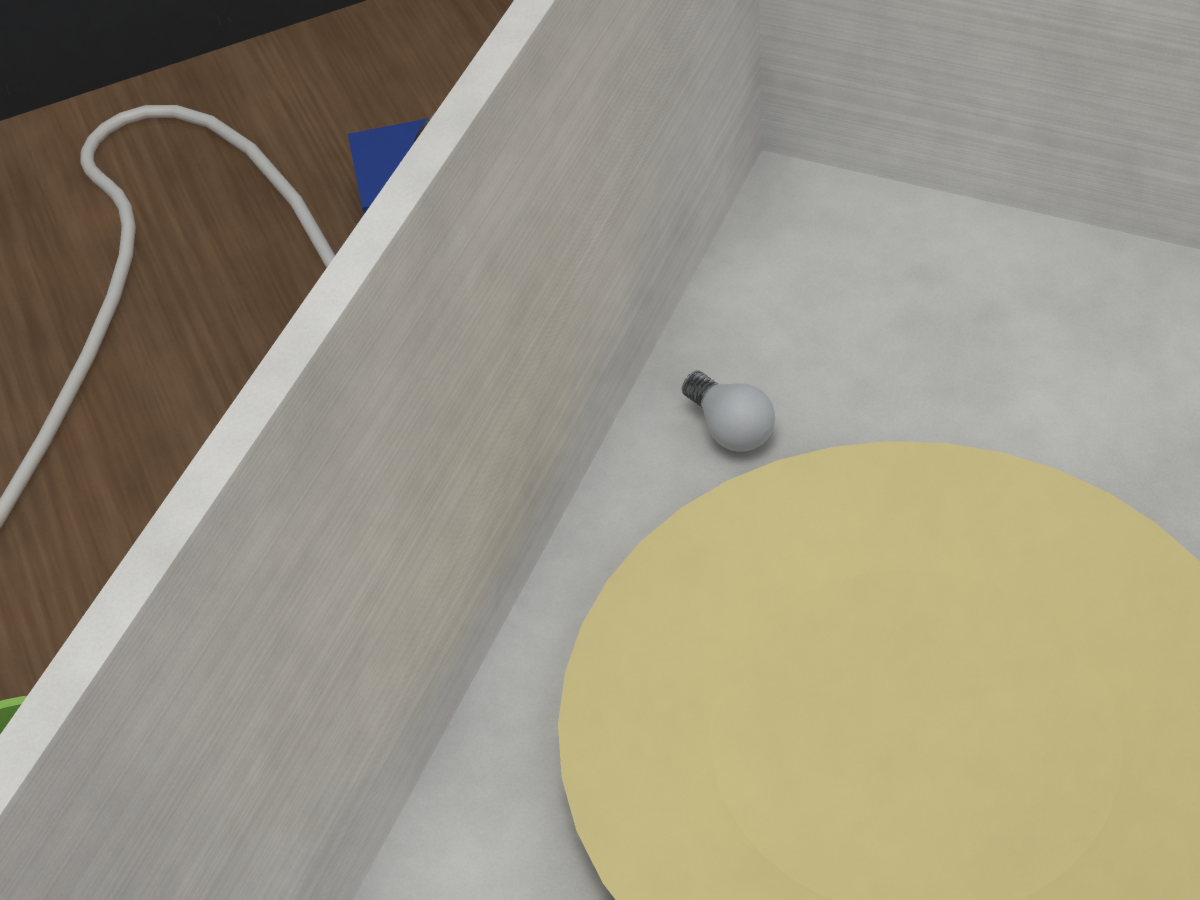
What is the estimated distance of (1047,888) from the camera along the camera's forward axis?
0.67m

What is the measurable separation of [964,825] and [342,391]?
0.27m

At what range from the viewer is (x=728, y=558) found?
2.498 feet

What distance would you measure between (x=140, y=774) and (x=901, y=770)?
285mm

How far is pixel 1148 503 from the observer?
2.551 ft

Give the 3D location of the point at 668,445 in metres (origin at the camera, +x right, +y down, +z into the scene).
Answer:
(0.027, -0.002, 0.814)

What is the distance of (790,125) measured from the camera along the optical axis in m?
0.90

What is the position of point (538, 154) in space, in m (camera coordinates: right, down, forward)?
(-0.020, -0.097, 0.674)

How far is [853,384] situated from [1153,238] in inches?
5.98

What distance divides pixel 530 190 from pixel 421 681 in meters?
0.17

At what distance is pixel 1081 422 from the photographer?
806 mm

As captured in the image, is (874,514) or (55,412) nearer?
(874,514)

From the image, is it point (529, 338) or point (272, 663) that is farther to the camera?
point (529, 338)

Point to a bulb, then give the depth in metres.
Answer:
(732, 411), 0.790 metres

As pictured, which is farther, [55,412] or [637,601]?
[55,412]

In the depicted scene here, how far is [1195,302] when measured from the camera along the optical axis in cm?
84.2

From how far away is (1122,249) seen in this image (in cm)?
86.5

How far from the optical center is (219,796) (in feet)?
1.90
